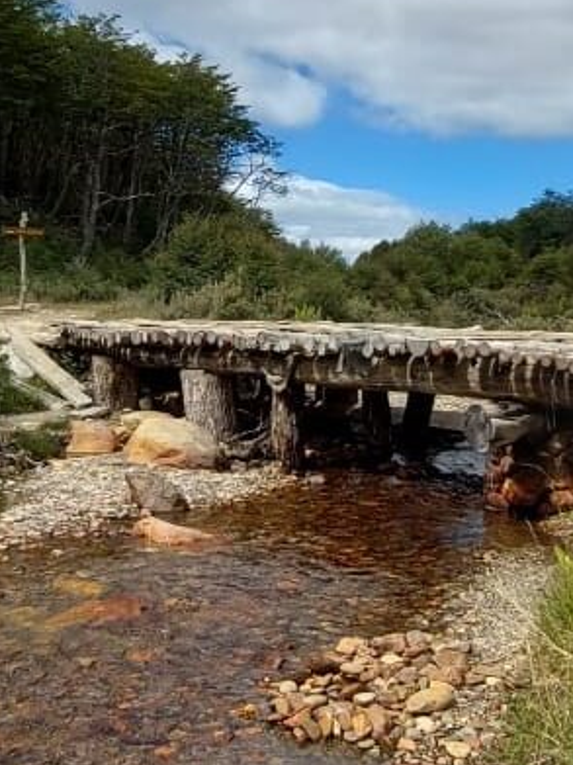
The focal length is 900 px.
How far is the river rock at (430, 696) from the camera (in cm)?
409.0
